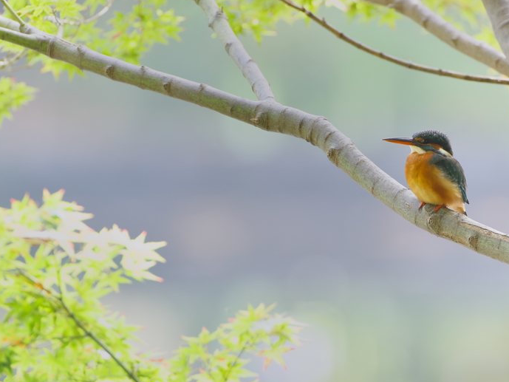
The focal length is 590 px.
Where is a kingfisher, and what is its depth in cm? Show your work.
Pixel: (434, 171)
Opposite edges: (414, 134), (462, 214)
Size in pixels = sqrt((462 - 414)^2 + (214 - 134)^2) = 93 px
Actual size: about 8.7 cm
Depth = focal length * actual size / size in pixels = 590 * 8.7 / 93 = 55.2 cm
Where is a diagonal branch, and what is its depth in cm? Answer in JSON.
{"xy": [357, 169], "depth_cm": 49.6}
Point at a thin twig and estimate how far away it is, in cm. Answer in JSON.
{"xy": [346, 36], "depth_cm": 61.5}
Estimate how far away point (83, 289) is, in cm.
75.6
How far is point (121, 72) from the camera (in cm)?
54.0
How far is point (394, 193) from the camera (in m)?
0.49
